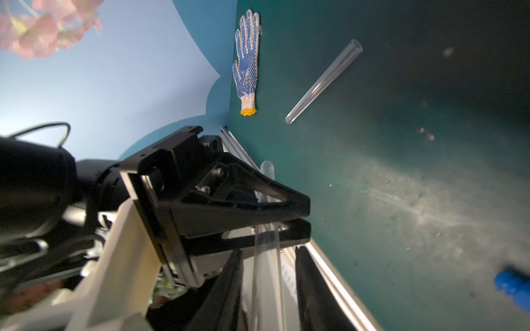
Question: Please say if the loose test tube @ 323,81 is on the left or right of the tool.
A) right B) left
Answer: A)

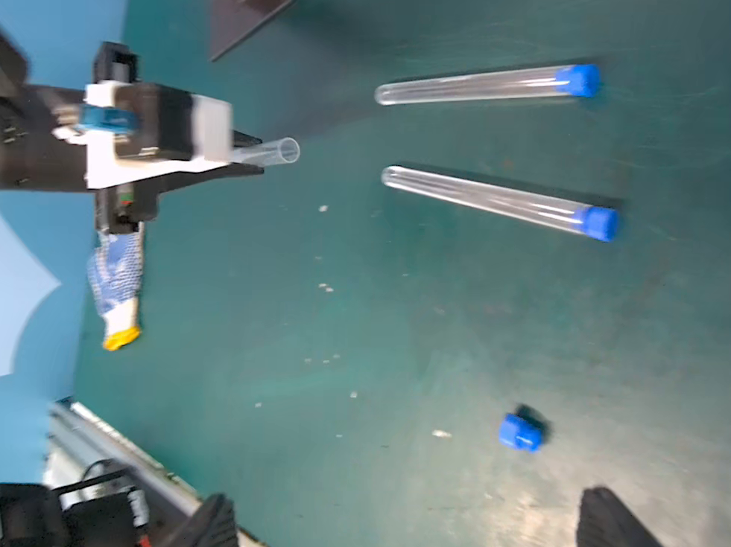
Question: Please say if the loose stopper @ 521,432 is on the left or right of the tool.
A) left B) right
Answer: B)

